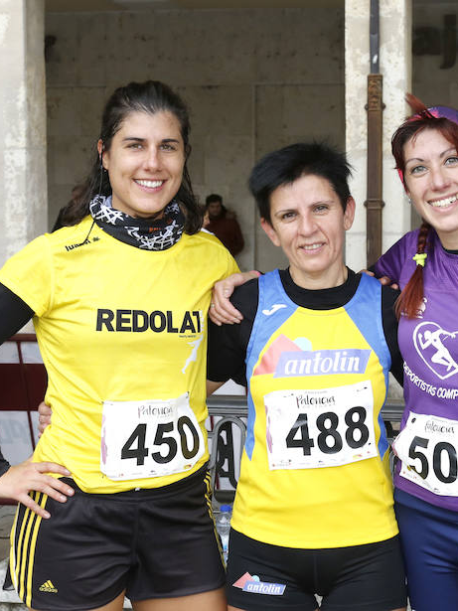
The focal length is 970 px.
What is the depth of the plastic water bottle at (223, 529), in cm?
354.7
